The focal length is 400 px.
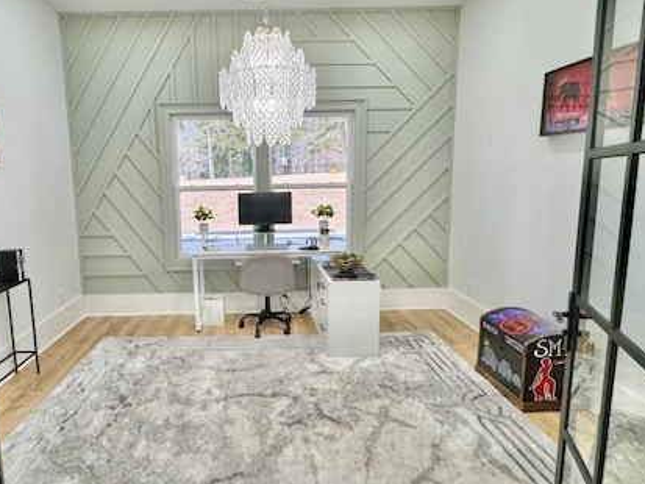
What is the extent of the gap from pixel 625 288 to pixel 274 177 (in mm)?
3368

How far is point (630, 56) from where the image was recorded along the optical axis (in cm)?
133

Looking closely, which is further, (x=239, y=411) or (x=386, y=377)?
(x=386, y=377)

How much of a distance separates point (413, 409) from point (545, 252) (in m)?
1.55

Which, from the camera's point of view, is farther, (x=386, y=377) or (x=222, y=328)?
(x=222, y=328)

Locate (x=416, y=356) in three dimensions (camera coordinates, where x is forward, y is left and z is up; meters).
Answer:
(3.41, -0.70, -0.91)

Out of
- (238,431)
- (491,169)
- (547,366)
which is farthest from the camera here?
(491,169)

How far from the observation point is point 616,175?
1.38 meters

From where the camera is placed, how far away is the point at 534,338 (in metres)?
2.80

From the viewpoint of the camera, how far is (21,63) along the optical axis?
2.87m

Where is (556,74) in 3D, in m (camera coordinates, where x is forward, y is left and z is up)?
(3.09, -1.57, 1.17)

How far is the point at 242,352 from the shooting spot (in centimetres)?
334

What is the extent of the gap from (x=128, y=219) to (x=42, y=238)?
3.03ft

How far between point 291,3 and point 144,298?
3342 mm

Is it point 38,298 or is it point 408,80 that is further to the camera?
point 408,80

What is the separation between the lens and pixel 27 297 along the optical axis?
9.66ft

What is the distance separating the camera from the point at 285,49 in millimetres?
2622

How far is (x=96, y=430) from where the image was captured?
7.16 feet

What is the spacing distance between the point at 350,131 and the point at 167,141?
1915 mm

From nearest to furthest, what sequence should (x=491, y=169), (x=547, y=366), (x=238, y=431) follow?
(x=238, y=431), (x=547, y=366), (x=491, y=169)

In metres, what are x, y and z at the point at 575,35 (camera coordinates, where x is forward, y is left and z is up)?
(2.92, -1.59, 1.36)

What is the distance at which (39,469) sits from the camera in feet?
6.07

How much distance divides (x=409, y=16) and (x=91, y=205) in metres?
3.79
